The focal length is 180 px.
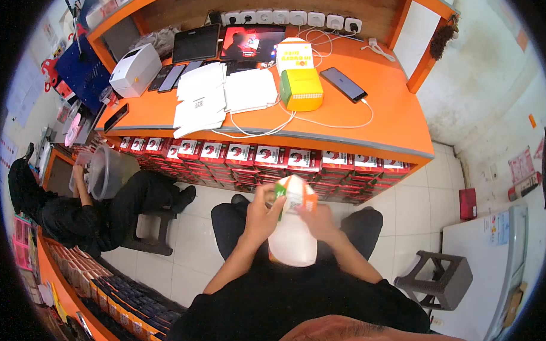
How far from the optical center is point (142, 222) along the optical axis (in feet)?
3.340

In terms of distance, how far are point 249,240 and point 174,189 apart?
0.974 metres

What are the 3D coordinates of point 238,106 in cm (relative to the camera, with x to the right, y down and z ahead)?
(-10.0, -18.5, 50.2)

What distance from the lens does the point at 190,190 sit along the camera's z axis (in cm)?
126.0

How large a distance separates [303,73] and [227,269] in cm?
53.3

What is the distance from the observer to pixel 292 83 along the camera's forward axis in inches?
17.27

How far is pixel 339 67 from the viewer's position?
0.694 metres

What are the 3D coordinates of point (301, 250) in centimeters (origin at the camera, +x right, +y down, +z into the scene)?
(6.6, 18.8, 39.6)

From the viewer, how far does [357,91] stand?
0.515 meters

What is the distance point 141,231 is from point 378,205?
1.720m

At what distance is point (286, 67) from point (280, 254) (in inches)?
20.12

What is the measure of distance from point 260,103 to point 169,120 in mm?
301

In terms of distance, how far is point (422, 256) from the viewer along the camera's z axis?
883 millimetres

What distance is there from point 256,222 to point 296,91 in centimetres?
33.4

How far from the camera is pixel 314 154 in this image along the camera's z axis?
660 mm

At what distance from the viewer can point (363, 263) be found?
0.359 m

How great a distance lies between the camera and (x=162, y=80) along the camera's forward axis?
605 millimetres

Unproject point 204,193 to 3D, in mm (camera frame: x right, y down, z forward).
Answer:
(-515, 172, 1290)
